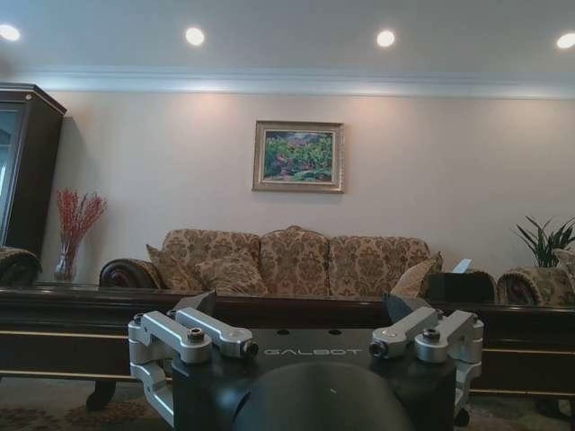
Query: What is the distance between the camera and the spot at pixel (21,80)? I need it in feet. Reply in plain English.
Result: The spot at pixel (21,80) lies at roughly 10.8 feet from the camera.
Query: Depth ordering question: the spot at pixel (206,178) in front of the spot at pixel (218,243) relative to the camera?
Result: nope
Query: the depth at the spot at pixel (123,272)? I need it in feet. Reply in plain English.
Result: The camera sees the spot at pixel (123,272) at a depth of 6.7 feet.
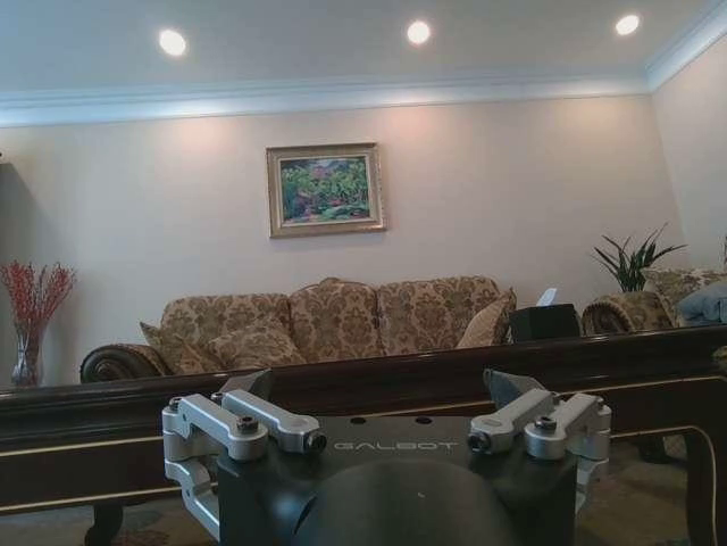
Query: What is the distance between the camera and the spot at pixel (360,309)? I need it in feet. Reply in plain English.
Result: The spot at pixel (360,309) lies at roughly 8.7 feet from the camera.
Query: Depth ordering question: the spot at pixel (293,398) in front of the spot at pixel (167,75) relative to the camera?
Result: yep
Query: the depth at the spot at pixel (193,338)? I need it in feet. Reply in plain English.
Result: The camera sees the spot at pixel (193,338) at a depth of 8.3 feet.
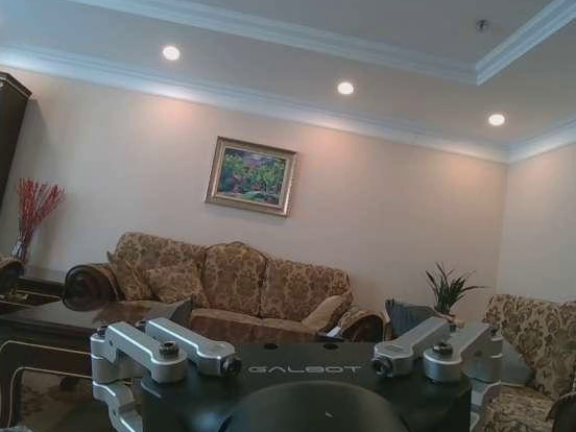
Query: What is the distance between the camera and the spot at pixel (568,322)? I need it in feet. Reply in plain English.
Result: The spot at pixel (568,322) lies at roughly 7.4 feet from the camera.
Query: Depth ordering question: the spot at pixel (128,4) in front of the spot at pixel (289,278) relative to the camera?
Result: yep
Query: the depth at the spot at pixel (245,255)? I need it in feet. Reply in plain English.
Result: The camera sees the spot at pixel (245,255) at a depth of 11.7 feet.
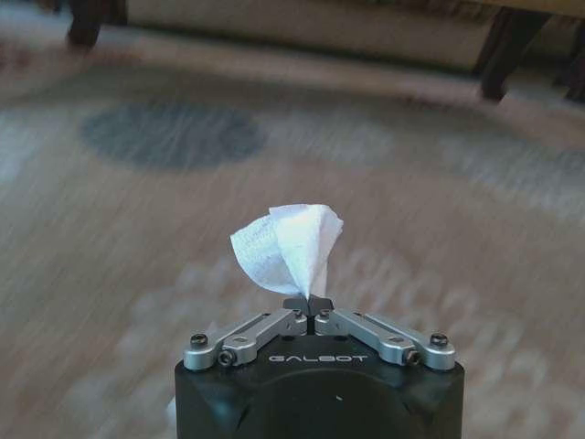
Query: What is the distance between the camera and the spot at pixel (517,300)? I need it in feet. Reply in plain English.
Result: The spot at pixel (517,300) lies at roughly 1.4 feet from the camera.
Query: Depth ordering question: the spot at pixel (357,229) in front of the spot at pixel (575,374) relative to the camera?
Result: nope
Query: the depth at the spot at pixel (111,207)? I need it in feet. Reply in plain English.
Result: The camera sees the spot at pixel (111,207) at a depth of 1.6 feet.
